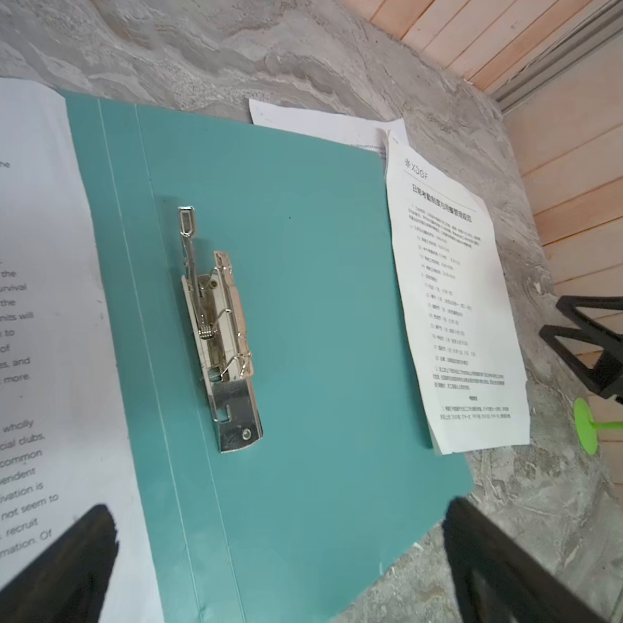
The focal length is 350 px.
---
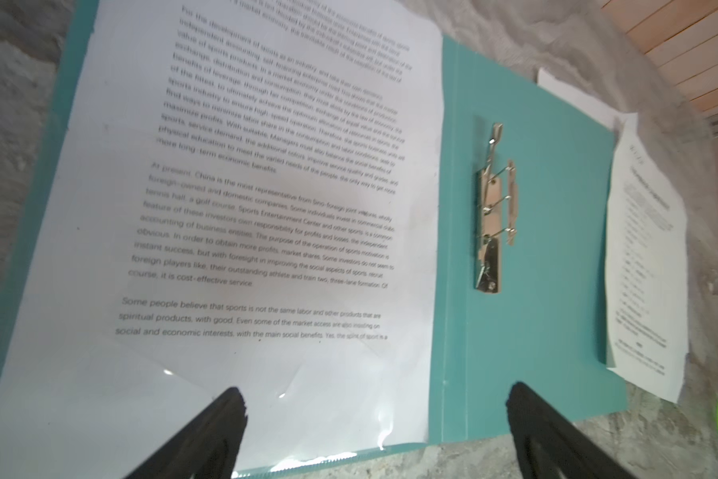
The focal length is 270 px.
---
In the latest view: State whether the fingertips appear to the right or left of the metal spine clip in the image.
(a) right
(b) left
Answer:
(b)
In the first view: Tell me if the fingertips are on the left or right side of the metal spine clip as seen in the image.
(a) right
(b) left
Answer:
(a)
